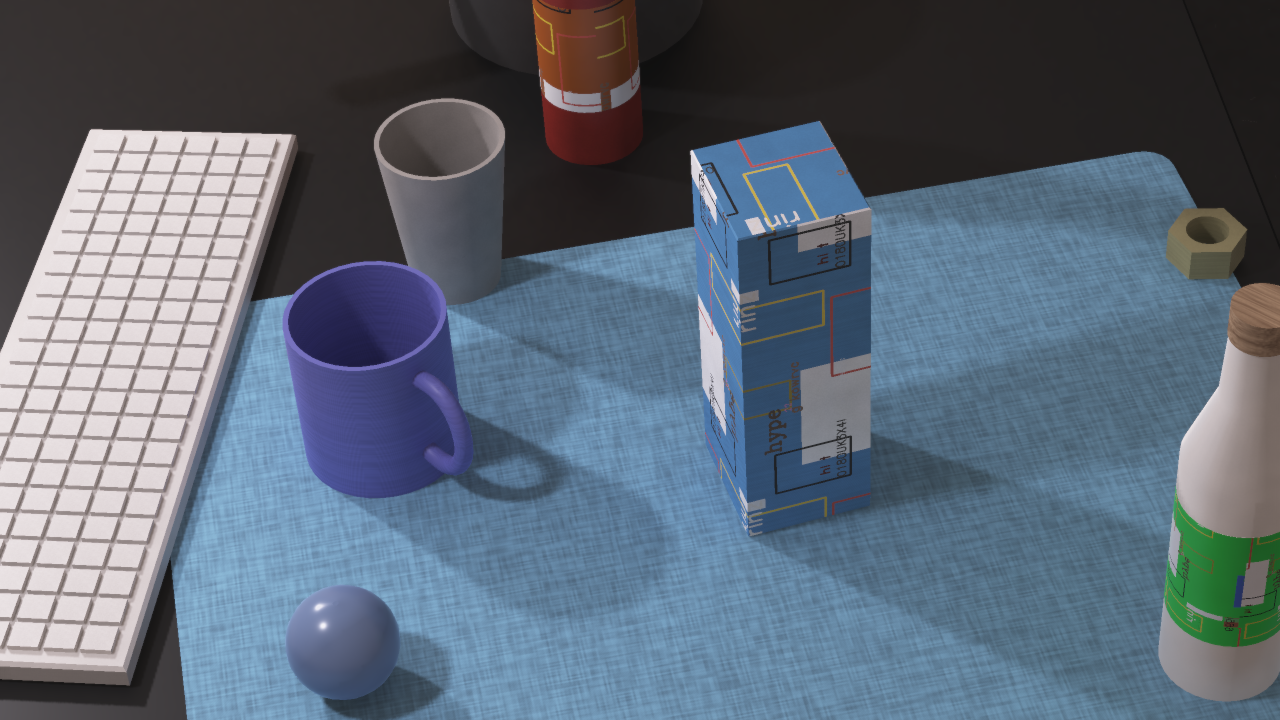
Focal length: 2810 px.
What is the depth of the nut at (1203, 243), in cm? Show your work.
Physical span ≈ 4.3 cm
Edge pixels: (1167, 243), (1245, 243)
Span in the image = 1245 − 1167 = 78 px
Depth = focal length × physical span ÷ span in the image = 2810 × 4.3 ÷ 78 = 154.9 cm
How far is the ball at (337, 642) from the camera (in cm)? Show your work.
Physical span ≈ 5.6 cm
Edge pixels: (285, 642), (400, 642)
Span in the image = 400 − 285 = 115 px
Depth = focal length × physical span ÷ span in the image = 2810 × 5.6 ÷ 115 = 136.8 cm
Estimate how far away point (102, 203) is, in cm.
168.0
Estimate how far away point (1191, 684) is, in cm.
136.9
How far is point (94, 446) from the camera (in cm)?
152.1
